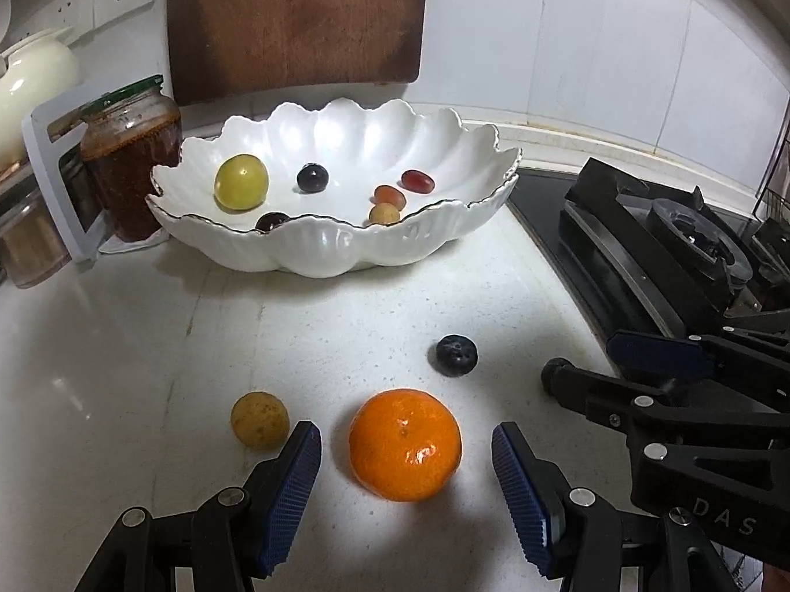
1. To crop this photo so the dark blueberry is cut out but the small yellow-brown fruit located at column 260, row 420 stays in, which side should be trimmed: left or right?
right
2. Counting pixel columns from the left edge, does the small yellow-brown fruit located at column 260, row 420 come after the middle column?
no
